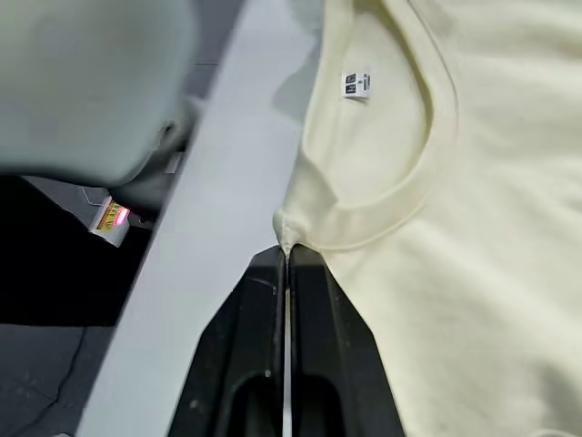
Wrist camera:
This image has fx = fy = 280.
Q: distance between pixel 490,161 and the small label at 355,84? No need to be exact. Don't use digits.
eight centimetres
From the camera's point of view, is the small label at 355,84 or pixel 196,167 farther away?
pixel 196,167
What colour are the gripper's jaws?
Black
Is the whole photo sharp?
No, it looks soft overall, and parts such as the upper left are blurry.
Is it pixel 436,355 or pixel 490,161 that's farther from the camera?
pixel 490,161
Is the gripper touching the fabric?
Yes, at the neckline
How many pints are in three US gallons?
24 pints
